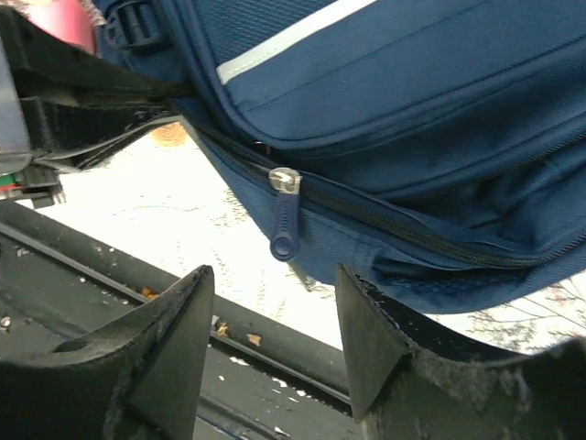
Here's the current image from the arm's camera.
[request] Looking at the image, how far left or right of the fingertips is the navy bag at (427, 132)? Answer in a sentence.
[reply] That's 0.067 metres to the right.
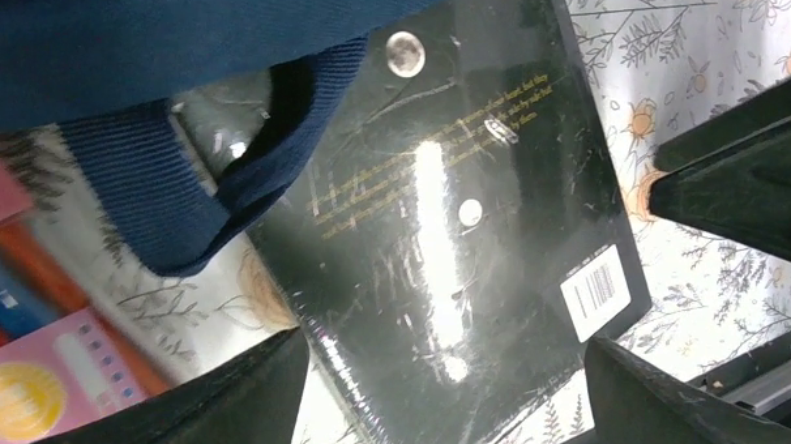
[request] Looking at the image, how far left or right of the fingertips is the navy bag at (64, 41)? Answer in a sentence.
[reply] That's 0.075 metres to the left.
